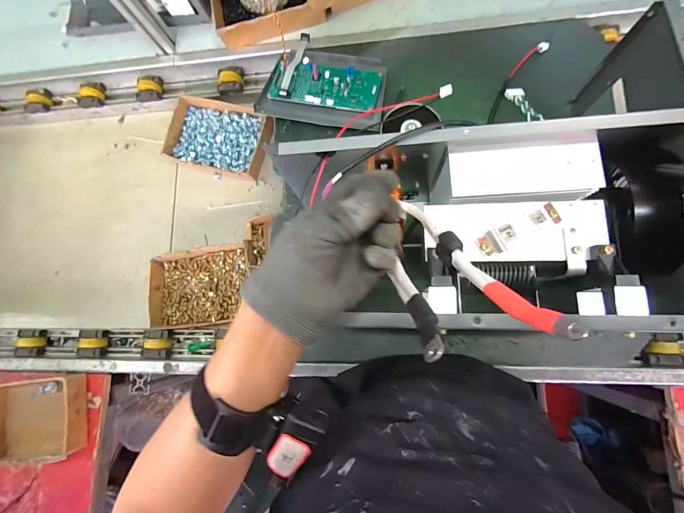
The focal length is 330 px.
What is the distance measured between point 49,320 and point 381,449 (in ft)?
2.916

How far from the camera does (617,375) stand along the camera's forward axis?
50.7 centimetres

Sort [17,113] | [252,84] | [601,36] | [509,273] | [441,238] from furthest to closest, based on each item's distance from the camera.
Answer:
[17,113], [252,84], [601,36], [509,273], [441,238]

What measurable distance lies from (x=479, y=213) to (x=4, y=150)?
3.724ft

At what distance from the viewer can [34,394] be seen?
641mm

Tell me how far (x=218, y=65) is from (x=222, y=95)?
0.062 m

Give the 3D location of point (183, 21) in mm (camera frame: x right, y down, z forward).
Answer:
(-339, -503, 717)

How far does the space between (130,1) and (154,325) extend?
0.609 meters

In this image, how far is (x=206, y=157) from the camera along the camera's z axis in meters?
0.727

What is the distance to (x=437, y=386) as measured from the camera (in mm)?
337

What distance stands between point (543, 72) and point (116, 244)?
934 millimetres

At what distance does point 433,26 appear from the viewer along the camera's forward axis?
0.640 metres

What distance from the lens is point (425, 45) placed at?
2.043 feet

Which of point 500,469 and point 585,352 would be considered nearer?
point 500,469

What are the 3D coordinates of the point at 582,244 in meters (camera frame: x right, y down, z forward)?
(0.256, -0.013, 0.356)

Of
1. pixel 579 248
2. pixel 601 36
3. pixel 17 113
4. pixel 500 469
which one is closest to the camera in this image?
pixel 500 469

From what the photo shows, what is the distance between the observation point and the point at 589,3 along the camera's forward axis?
0.616 m

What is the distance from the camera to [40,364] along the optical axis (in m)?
0.644

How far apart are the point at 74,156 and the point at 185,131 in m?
0.319

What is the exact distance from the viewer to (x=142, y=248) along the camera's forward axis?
75.4 cm

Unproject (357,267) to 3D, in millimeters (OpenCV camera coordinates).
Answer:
(12, 8, 258)

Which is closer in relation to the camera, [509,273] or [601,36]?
[509,273]

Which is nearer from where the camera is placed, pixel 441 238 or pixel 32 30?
pixel 441 238
